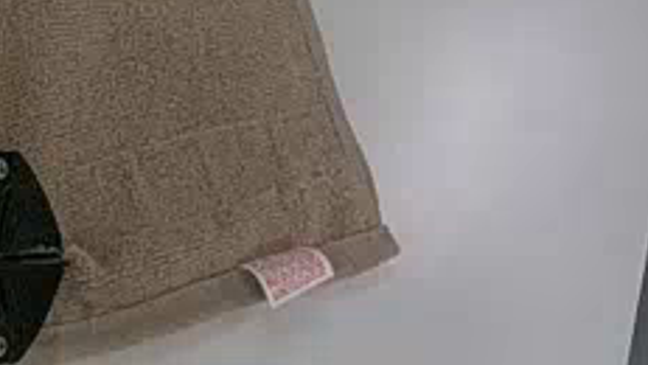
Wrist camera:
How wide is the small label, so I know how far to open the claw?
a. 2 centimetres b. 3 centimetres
a
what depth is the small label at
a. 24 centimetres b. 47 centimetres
a
